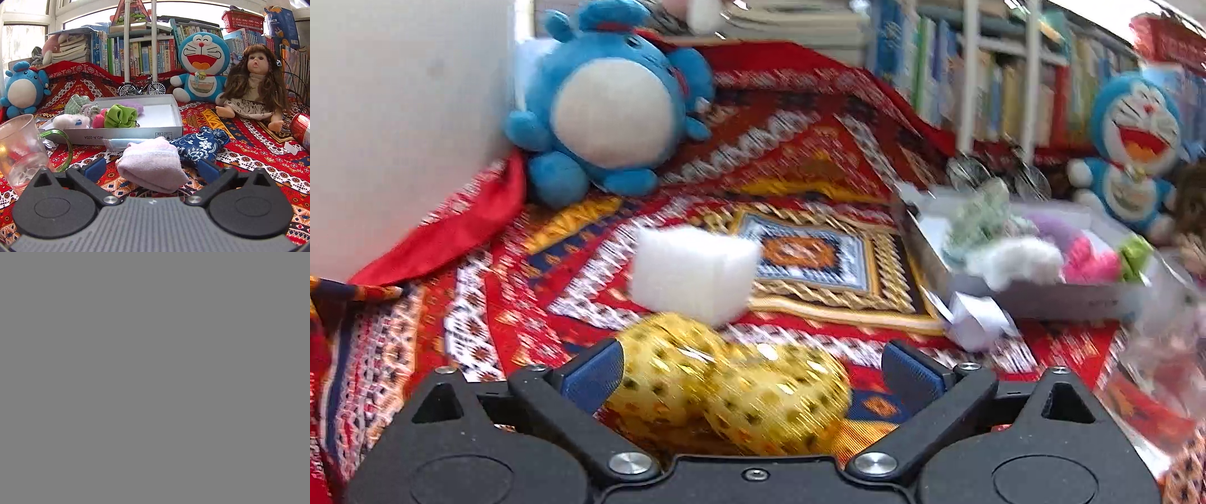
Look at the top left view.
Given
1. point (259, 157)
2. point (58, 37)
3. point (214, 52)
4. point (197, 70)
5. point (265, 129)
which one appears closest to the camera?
point (259, 157)

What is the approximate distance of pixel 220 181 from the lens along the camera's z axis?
0.07 m

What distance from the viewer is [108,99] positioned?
1.459ft

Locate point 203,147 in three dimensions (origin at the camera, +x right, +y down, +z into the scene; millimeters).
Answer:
(67, 32, 183)

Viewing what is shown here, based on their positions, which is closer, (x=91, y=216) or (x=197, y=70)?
(x=91, y=216)

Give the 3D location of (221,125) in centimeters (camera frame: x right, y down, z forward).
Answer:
(15.3, 0.4, 30.0)

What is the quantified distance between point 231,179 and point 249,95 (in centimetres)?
34.3

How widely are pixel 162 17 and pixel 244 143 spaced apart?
0.60 m

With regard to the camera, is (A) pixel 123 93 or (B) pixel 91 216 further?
(A) pixel 123 93

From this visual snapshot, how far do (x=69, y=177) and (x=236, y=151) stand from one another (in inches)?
9.39

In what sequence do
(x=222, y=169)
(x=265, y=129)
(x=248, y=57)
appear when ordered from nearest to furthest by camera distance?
(x=222, y=169) → (x=265, y=129) → (x=248, y=57)

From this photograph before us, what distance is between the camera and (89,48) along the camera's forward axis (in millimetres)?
510

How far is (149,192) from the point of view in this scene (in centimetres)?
15.2

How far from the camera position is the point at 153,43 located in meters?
0.49

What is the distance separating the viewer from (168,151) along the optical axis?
0.15 meters

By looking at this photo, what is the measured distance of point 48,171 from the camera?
6.9 cm

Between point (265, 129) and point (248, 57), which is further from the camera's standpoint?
point (248, 57)

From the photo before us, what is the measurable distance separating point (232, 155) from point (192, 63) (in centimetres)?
31.9

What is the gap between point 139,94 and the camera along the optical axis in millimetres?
522

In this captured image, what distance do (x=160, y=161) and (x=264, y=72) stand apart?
367mm

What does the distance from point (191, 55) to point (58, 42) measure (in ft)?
1.98

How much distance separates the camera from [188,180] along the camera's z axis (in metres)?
0.14

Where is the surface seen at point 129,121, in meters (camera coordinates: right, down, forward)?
(-0.042, -0.005, 0.253)
